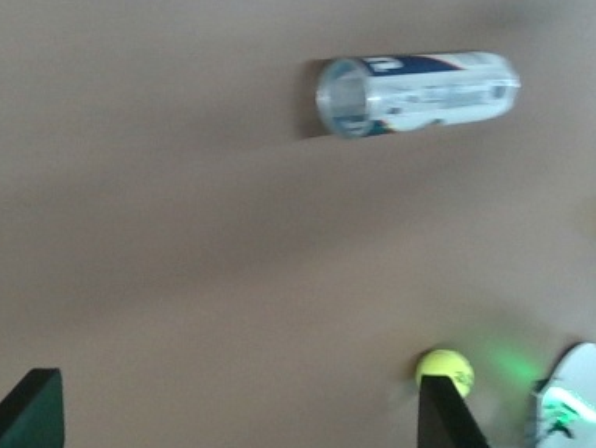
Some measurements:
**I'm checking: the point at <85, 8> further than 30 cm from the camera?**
yes

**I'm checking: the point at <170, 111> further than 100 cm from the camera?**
no

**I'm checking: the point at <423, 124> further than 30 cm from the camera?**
yes

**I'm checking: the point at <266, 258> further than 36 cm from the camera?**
yes

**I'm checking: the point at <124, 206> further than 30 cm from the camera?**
yes

